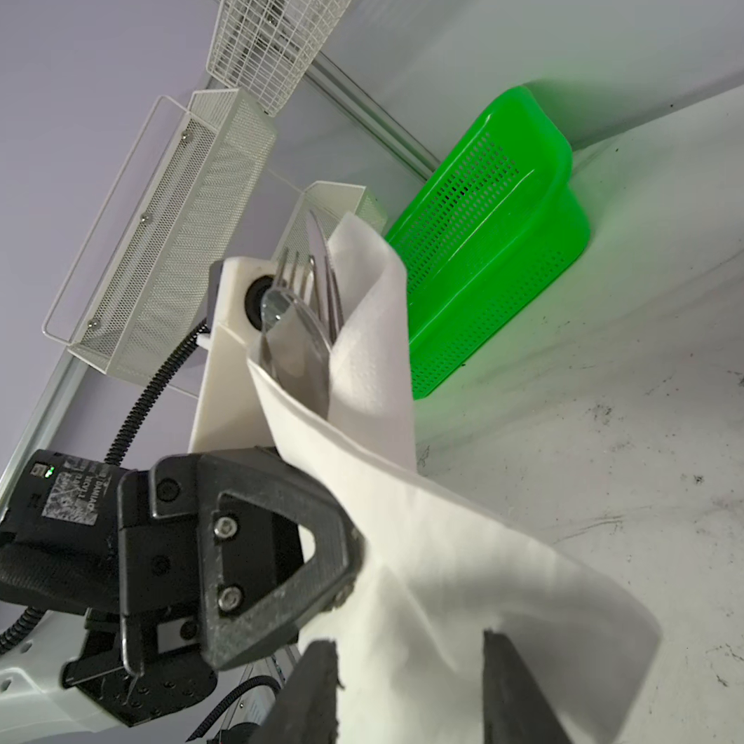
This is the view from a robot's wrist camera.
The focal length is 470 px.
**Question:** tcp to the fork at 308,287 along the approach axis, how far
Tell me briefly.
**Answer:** 0.087 m forward.

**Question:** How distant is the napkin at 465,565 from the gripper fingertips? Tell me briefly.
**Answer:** Roughly 0.023 m.

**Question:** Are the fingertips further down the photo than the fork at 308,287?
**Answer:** Yes.

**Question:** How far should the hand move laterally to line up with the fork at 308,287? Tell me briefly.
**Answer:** 0.028 m to the left.

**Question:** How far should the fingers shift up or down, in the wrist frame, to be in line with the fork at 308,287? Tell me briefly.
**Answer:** Should be 0.047 m up.

